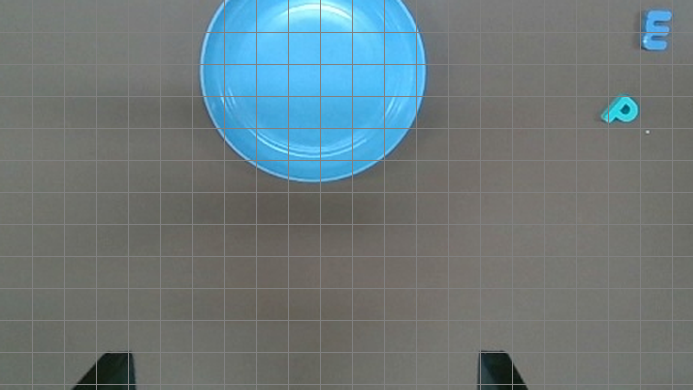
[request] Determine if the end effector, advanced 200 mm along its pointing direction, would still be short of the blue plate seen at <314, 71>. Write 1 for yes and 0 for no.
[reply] 1
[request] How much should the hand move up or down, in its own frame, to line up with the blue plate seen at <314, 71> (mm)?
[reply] up: 96 mm
